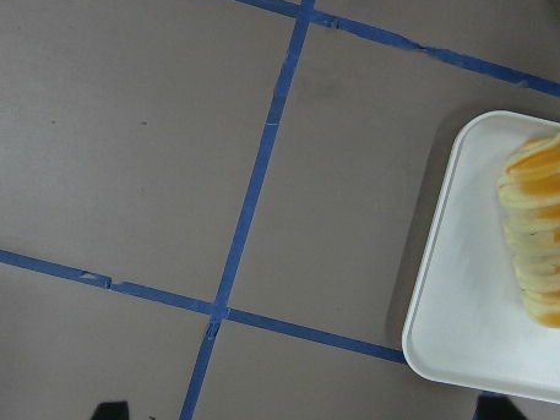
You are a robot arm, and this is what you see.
measured depth of the surface at column 474, row 387: 47.5 centimetres
measured depth of the surface at column 527, row 412: 49.3 centimetres
measured depth of the surface at column 355, row 348: 47.0 centimetres
measured depth of the surface at column 429, row 48: 43.0 centimetres
measured depth of the surface at column 189, row 21: 41.3 centimetres
measured depth of the surface at column 206, row 402: 46.9 centimetres
